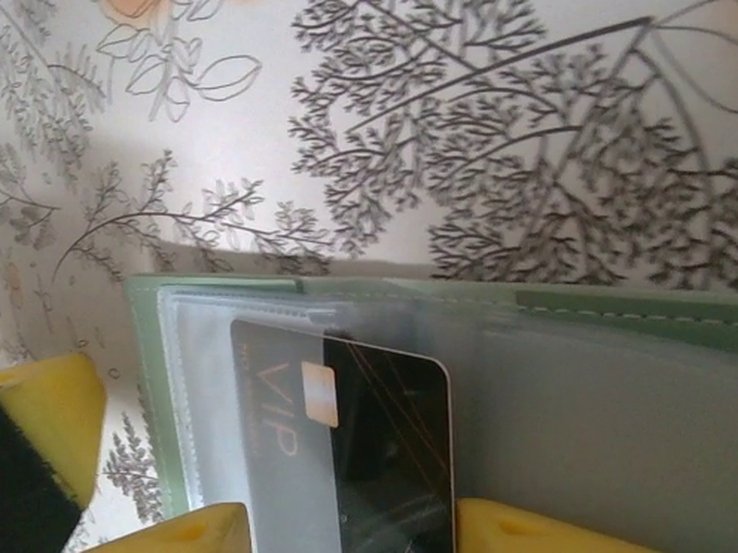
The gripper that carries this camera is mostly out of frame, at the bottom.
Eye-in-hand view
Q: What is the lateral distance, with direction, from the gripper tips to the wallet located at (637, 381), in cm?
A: right 3.7 cm
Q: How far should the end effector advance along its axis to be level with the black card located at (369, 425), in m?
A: approx. 0.015 m
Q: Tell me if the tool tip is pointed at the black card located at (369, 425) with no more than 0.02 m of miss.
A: yes
